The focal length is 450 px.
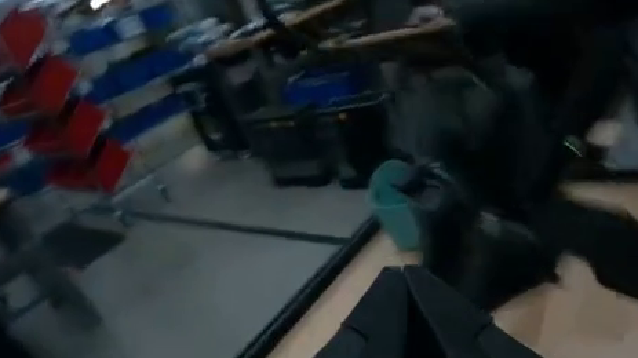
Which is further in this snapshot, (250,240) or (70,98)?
(70,98)

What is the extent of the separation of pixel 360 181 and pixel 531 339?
2315 mm

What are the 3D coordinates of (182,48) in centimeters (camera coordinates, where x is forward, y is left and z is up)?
(388.7, 112.5, 107.6)

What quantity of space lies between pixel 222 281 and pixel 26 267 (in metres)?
0.956

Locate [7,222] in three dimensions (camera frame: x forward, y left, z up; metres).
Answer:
(2.279, 1.518, -0.218)

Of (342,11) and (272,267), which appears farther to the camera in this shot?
(342,11)

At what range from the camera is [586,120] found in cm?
23.5

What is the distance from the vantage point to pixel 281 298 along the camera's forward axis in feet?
6.703

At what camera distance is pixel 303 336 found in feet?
1.707

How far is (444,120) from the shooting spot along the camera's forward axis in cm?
23.3

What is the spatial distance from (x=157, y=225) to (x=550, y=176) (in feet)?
11.624

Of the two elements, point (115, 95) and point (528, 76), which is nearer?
point (528, 76)

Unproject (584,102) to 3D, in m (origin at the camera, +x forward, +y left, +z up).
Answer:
(0.233, -0.144, 0.042)

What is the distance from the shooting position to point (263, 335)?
0.521 metres

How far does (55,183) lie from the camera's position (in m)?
3.812

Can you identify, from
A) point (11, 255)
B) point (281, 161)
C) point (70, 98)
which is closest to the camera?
point (11, 255)

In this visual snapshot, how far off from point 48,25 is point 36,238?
1755mm

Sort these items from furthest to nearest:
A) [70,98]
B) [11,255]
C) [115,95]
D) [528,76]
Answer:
1. [115,95]
2. [70,98]
3. [11,255]
4. [528,76]

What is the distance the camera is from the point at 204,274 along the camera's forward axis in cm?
251.4

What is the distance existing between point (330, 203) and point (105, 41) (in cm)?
292.5

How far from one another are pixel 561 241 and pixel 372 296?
0.512 ft

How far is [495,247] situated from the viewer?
0.233 meters

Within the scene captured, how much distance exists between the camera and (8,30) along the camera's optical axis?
3.167m
